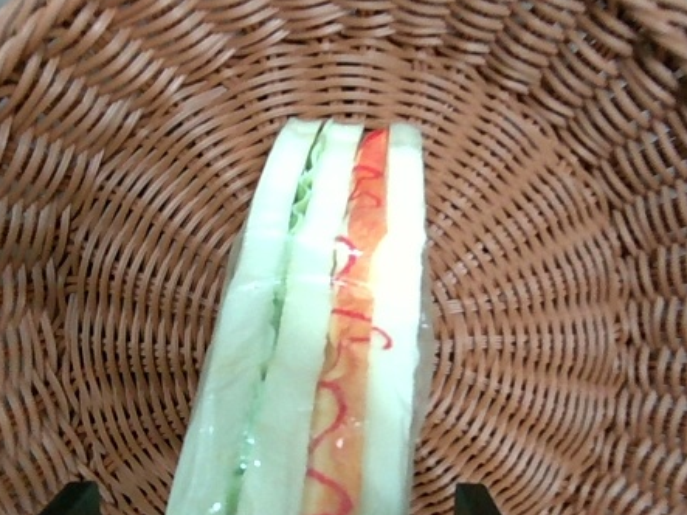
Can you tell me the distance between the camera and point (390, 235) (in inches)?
6.71

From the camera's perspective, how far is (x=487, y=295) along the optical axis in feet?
0.74

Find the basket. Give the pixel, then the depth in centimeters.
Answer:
(633, 228), 22.5 centimeters

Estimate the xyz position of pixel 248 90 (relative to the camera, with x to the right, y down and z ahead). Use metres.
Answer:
(-0.034, -0.060, 0.220)

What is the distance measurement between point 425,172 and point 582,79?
0.06 m

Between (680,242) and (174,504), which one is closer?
(174,504)

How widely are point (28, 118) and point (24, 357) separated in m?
0.08

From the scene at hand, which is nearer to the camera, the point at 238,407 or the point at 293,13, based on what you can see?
the point at 238,407

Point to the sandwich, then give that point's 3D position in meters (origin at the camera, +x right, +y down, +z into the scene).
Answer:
(309,387), at (-0.008, 0.030, 0.136)

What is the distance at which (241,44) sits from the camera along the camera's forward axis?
0.22 meters

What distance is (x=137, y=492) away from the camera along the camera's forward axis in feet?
0.73

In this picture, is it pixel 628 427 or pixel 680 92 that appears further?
pixel 628 427

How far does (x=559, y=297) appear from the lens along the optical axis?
225 millimetres

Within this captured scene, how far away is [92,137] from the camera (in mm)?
209

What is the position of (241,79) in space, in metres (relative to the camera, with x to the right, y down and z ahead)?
(-0.037, -0.064, 0.220)

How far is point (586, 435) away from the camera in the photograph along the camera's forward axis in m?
0.23

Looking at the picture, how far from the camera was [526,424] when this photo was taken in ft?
0.75

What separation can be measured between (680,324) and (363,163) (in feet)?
0.42

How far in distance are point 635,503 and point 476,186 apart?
0.425 ft
